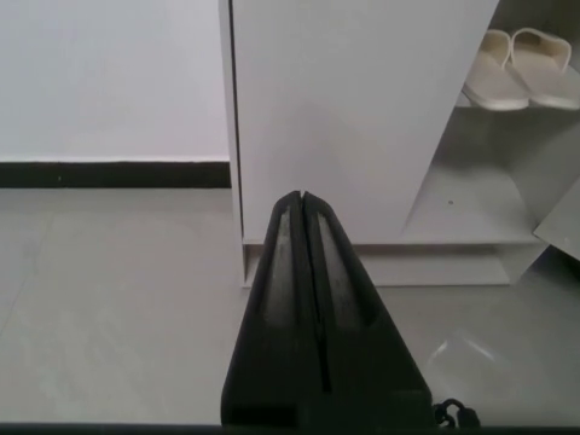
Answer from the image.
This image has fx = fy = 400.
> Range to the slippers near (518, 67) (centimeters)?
~49.8 centimeters
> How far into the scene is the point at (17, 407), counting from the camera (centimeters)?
~50.2 centimeters
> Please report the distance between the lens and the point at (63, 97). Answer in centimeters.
~61.2 centimeters
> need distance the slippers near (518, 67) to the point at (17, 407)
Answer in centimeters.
~78.3 centimeters
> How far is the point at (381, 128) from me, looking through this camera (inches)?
~16.5 inches
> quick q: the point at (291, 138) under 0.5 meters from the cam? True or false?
true
